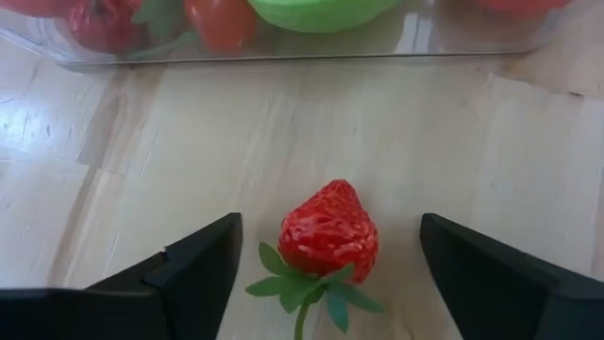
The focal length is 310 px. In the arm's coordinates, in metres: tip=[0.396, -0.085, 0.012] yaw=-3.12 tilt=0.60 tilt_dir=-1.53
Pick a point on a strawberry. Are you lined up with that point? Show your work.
Strawberry: at (327, 239)
Where the gripper would land if lowered vertically: (332, 226)
Offset right in the picture ≈ -0.003 m
Offset up in the picture ≈ -0.005 m
Picture right, in the arm's axes = (cos(yaw), sin(yaw)) = (cos(-3.12), sin(-3.12)) = (-1.000, -0.022)
Picture up, in the arm's axes = (-sin(yaw), cos(yaw)) = (0.022, -1.000)
Move = offset right × picture right + offset up × picture up = -0.003 × (-1.000, -0.022) + (-0.005) × (0.022, -1.000) = (0.003, 0.005) m
Goal = tip + move = (0.396, -0.085) + (0.003, 0.005) = (0.399, -0.080) m
Length of the move = √(0.003² + 0.005²) = 0.006 m
Lined up (within 0.02 m)? 0.006 < 0.02, so yes
